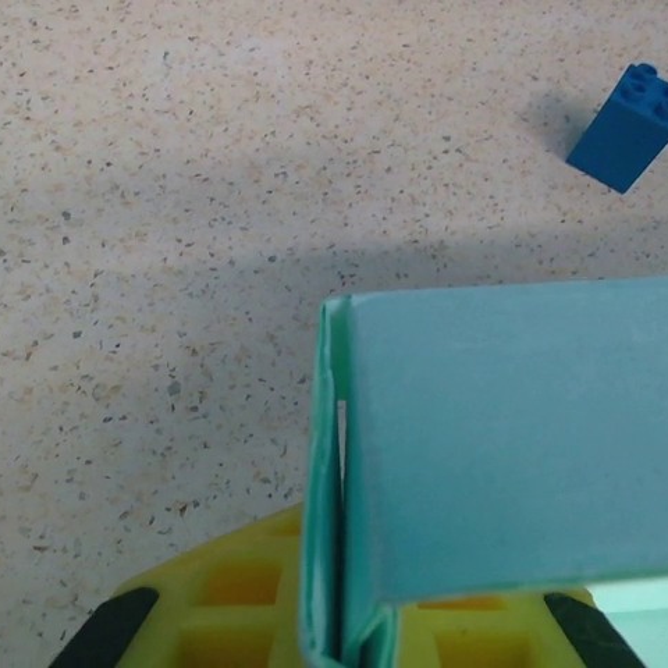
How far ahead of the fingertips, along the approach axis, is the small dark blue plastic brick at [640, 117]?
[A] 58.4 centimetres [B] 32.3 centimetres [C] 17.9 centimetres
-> [C] 17.9 centimetres
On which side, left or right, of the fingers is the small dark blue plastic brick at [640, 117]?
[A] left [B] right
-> [B] right
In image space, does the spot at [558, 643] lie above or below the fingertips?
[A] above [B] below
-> [B] below
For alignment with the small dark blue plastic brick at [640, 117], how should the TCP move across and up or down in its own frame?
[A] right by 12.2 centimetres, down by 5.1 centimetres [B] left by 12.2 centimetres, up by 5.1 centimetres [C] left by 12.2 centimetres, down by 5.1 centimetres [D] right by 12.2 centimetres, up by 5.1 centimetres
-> [D] right by 12.2 centimetres, up by 5.1 centimetres
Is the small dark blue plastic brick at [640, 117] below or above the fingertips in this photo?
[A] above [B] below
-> [A] above
